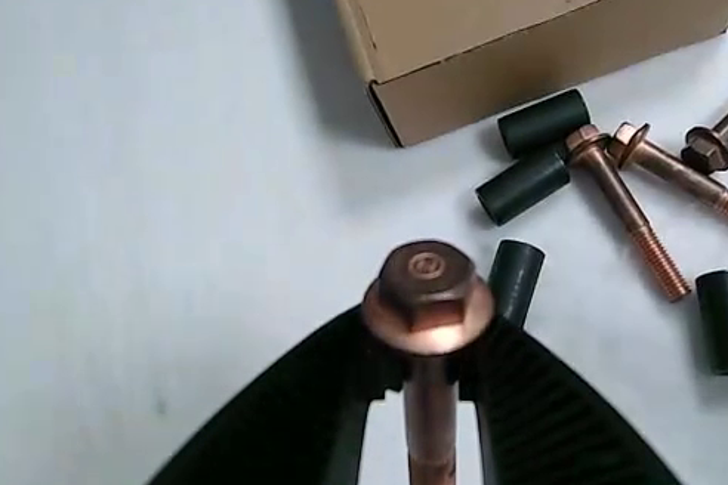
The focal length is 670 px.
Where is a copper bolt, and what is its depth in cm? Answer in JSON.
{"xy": [585, 144], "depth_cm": 25.9}
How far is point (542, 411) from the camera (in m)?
0.101
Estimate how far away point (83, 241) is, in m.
0.292
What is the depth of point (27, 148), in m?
0.316
